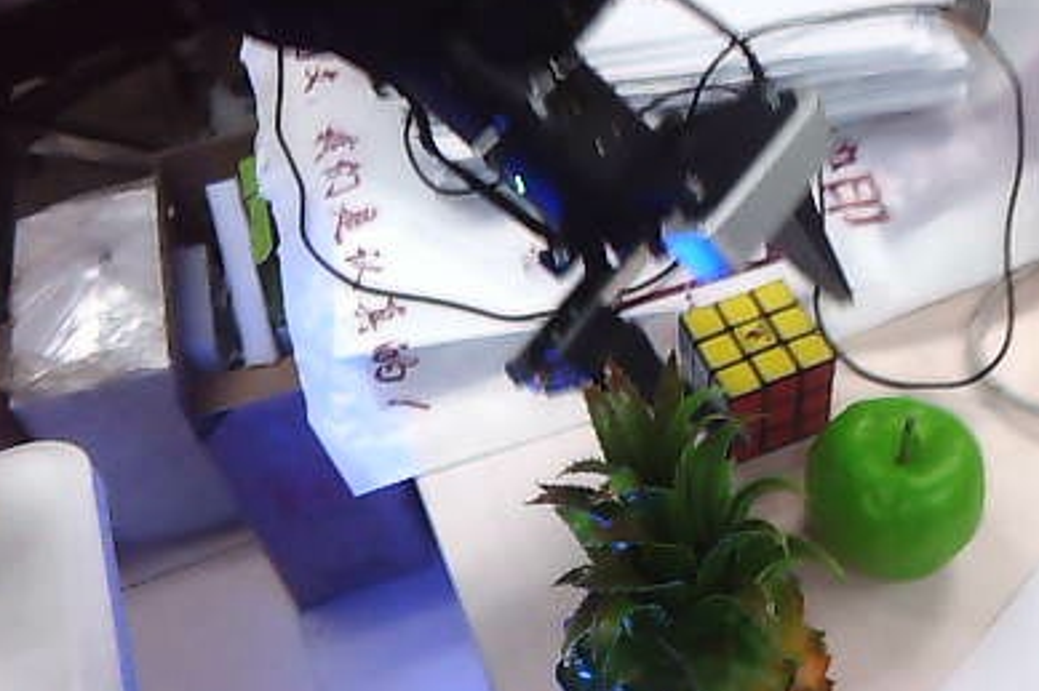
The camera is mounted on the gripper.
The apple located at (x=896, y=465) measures 75 mm across.
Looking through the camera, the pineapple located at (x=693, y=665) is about 366 mm away.
